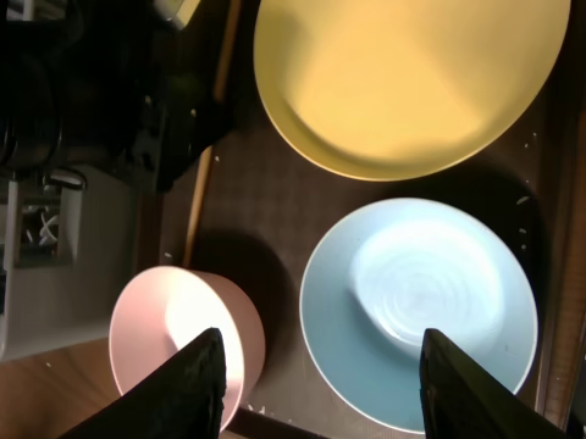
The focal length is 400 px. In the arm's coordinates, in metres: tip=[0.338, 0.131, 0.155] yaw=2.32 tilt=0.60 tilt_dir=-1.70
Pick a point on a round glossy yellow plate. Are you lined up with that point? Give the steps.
Round glossy yellow plate: pixel (398, 79)
Where the gripper would land, going straight down: (424, 281)
Offset right in the picture ≈ -0.014 m
Offset up in the picture ≈ 0.125 m
Picture right, in the arm's axes = (cos(yaw), sin(yaw)) = (cos(2.32), sin(2.32)) = (-0.681, 0.732)
Picture up, in the arm's axes = (-sin(yaw), cos(yaw)) = (-0.732, -0.681)
Move = offset right · picture right + offset up · picture up = -0.014 · (-0.681, 0.732) + 0.125 · (-0.732, -0.681) = (-0.082, -0.095) m
Goal = tip + move = (0.338, 0.131) + (-0.082, -0.095) = (0.256, 0.036) m
Length of the move = √((-0.082)² + (-0.095)²) = 0.125 m
Lined up (within 0.02 m)? 0.125 ≥ 0.02, so no
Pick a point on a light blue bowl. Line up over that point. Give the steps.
Light blue bowl: pixel (412, 270)
Where the gripper would land, going straight down: (424, 281)
Offset right in the picture ≈ -0.007 m
Offset up in the picture ≈ 0.007 m
Picture right, in the arm's axes = (cos(yaw), sin(yaw)) = (cos(2.32), sin(2.32)) = (-0.681, 0.732)
Picture up, in the arm's axes = (-sin(yaw), cos(yaw)) = (-0.732, -0.681)
Move = offset right · picture right + offset up · picture up = -0.007 · (-0.681, 0.732) + 0.007 · (-0.732, -0.681) = (0.000, -0.010) m
Goal = tip + move = (0.338, 0.131) + (0.000, -0.010) = (0.338, 0.121) m
Length of the move = √(0.000² + (-0.010)²) = 0.010 m
Already lined up (within 0.02 m)? 0.010 < 0.02, so yes
